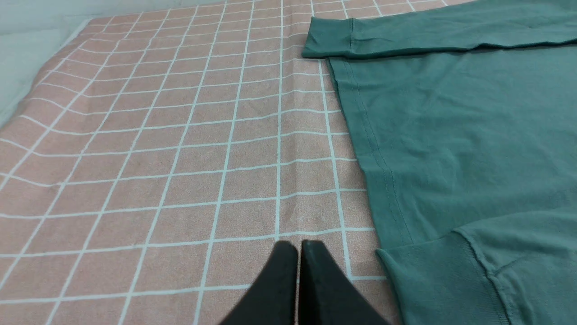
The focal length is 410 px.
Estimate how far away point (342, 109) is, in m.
0.407
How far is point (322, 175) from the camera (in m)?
0.335
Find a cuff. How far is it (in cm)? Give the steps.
Pixel: (445, 291)
Endpoints: (396, 297), (486, 276)
Size in pixels = sqrt((486 - 396)**2 + (297 - 276)**2) = 92 px
Real size ~ 5.7 cm
Distance = focal length * real size / size in pixels = 410 * 5.7 / 92 = 25.4 cm
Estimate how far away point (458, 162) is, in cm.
33.1
